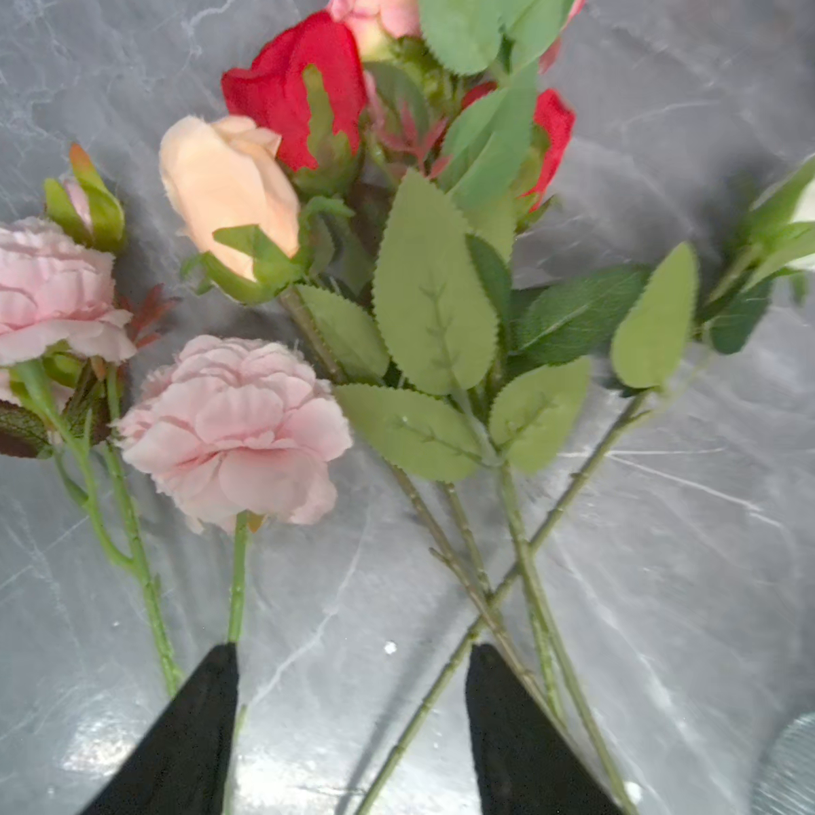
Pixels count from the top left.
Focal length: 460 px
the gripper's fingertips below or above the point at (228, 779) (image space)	above
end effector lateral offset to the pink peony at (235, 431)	3.6 cm left
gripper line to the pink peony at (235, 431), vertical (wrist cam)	2.0 cm up
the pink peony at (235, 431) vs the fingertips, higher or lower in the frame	higher
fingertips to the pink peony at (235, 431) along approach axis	6.2 cm
